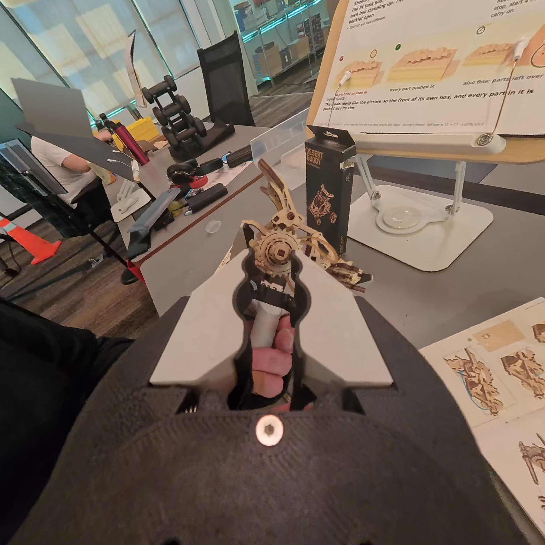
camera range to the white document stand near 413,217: 16.2 in
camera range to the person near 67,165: 61.8 in
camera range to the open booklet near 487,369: 9.5 in
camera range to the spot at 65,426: 9.8 in
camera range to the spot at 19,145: 47.8 in
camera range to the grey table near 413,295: 13.2 in
